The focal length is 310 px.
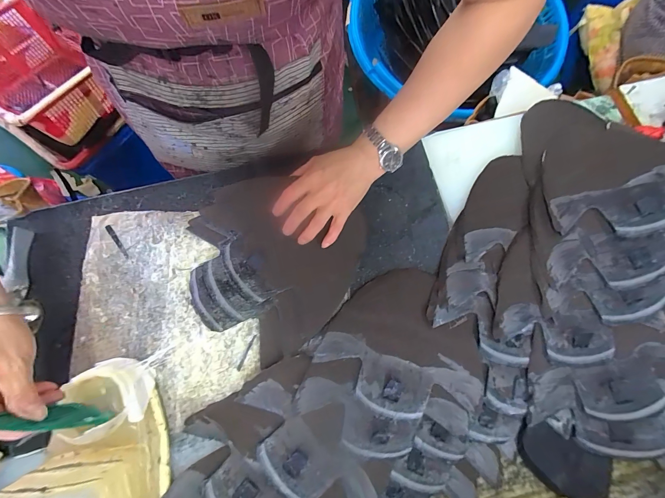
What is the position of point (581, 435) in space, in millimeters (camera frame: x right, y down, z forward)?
(319, 240, 392)

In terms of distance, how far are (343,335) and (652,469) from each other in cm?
43.8

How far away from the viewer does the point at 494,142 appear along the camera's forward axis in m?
0.487

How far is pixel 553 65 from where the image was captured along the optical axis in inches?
30.17

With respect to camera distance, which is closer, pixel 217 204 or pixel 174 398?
pixel 174 398

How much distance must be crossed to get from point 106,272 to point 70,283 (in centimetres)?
4.9

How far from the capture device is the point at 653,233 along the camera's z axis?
387mm

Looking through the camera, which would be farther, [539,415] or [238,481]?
[539,415]

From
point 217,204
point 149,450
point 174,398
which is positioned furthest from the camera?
point 217,204

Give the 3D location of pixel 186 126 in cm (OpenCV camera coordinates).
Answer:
(-19.1, -16.0, 40.0)

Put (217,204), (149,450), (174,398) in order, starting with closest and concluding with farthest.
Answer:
1. (149,450)
2. (174,398)
3. (217,204)

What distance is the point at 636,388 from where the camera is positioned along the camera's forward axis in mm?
377

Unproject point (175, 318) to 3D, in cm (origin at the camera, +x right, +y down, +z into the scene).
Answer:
(-19.9, 8.8, 38.7)

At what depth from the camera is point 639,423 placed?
0.373m

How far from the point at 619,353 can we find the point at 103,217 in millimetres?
704

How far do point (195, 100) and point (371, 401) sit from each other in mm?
409

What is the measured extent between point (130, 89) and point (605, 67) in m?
1.251

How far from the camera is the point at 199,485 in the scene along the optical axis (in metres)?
0.350

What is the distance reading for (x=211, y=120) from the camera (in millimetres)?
386

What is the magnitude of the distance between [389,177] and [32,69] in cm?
108.2

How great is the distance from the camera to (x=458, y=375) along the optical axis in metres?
0.374

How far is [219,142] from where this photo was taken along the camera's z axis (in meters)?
0.445
